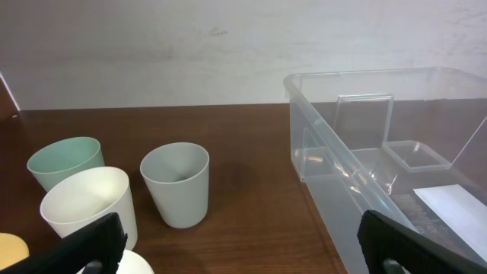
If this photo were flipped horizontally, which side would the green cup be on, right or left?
right
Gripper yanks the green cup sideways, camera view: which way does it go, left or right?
right
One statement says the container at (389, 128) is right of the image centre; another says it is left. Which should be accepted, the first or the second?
the first
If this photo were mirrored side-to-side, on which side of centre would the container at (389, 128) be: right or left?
left
